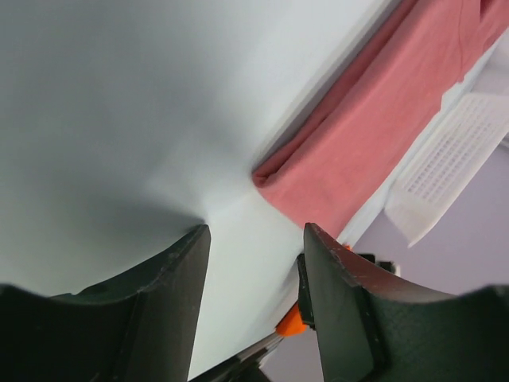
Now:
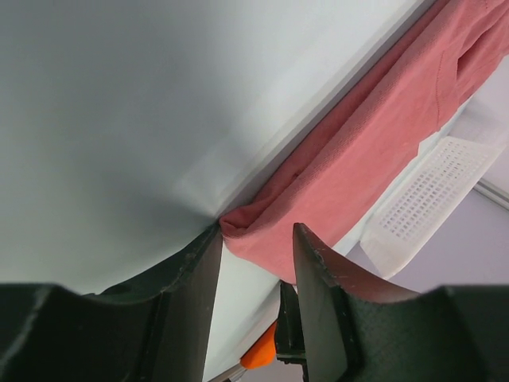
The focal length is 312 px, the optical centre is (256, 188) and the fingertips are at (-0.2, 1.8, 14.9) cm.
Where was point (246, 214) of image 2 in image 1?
[275, 159]
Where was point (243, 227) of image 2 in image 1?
[274, 172]
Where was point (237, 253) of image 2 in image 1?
[271, 201]
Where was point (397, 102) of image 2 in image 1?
[419, 47]
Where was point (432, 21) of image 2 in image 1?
out of view
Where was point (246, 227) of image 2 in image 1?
[277, 170]
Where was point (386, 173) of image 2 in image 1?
[410, 130]
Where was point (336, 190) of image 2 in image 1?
[363, 145]
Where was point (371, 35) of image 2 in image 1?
out of view
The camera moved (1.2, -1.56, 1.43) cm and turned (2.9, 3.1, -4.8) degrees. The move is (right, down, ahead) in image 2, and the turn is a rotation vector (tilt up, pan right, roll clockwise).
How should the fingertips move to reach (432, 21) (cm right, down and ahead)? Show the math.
Match in image 1: out of view, so can't triangulate
Depth ≈ 18.5 cm
Right of the camera = (x − centre x) × depth / focal length = (432 − 256) × 18.5 / 312 = 10.4 cm
Down from the camera = (y − centre y) × depth / focal length = (21 − 188) × 18.5 / 312 = -9.9 cm
From the fingertips = (right, down, depth) − fingertips = (10.4, -9.9, 18.5) − (-0.2, 1.8, 14.9) = (10.6, -11.7, 3.6) cm
Between the fingers? no
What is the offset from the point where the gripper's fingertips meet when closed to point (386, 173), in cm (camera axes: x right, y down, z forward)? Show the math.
Match in image 1: (410, 130)
Lens distortion: small
Without the rotation = (410, 130) rotated by (-2.9, -3.1, 4.8) degrees = (392, 159)
Shift in y = 159 − 173 = -14 px
Pixels from centre = 159 − 188 = -29 px
Depth = (focal length × move down − pixels from centre × move ahead) / shift = (312 × (-1.56) − (-29) × 1.43) / (-14) = (-486.72 − (-41.47)) / (-14) = -445.25 / (-14) = 31.8 cm
Right of the camera = (x − centre x) × depth / focal length = (386 − 256) × 31.8 / 312 = 13.2 cm
Down from the camera = (y − centre y) × depth / focal length = (173 − 188) × 31.8 / 312 = -1.5 cm
From the fingertips = (right, down, depth) − fingertips = (13.2, -1.5, 31.8) − (-0.2, 1.8, 14.9) = (13.4, -3.3, 16.9) cm
Between the fingers? no
